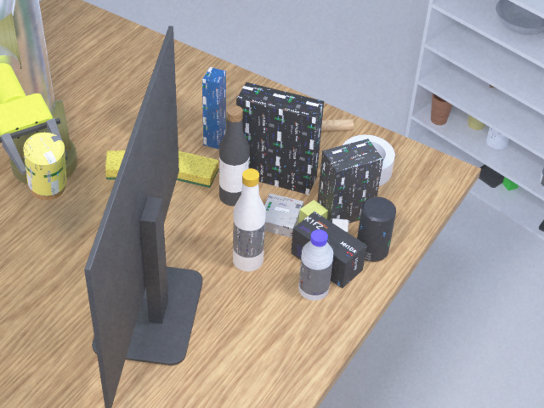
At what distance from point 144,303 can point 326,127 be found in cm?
61.3

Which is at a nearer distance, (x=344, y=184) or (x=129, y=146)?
(x=129, y=146)

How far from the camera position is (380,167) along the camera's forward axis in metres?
1.92

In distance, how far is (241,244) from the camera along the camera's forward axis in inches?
72.99

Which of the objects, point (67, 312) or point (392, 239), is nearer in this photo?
point (67, 312)

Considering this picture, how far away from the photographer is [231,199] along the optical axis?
2012mm

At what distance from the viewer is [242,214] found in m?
1.80

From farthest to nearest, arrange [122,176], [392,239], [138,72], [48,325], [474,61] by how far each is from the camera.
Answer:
[474,61] > [138,72] > [392,239] > [48,325] > [122,176]

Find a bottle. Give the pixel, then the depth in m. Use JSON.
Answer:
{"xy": [315, 267], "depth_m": 1.793}

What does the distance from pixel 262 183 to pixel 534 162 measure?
1.23 metres

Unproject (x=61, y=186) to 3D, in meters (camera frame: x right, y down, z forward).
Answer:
(-0.351, -0.029, 1.646)

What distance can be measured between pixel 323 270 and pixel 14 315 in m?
0.57

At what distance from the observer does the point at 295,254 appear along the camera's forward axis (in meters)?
1.93

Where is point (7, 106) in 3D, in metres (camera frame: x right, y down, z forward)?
(-0.447, -0.164, 1.666)

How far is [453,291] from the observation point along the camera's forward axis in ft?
9.27

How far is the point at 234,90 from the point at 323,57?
134.0 centimetres

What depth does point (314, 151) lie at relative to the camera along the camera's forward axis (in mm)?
1992

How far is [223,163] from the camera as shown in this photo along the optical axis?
1953 millimetres
